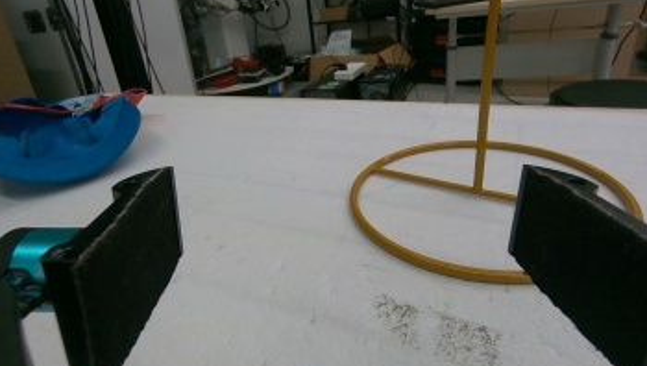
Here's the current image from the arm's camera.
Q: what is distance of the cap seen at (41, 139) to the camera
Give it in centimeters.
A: 38.7 cm
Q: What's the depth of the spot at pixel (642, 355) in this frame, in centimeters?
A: 6.6 cm
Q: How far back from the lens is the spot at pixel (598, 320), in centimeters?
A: 7.5 cm
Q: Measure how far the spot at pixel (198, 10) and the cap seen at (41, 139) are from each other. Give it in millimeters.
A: 2840 mm
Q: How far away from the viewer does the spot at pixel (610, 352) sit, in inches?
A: 2.9 in
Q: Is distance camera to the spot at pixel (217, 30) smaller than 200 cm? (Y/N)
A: N
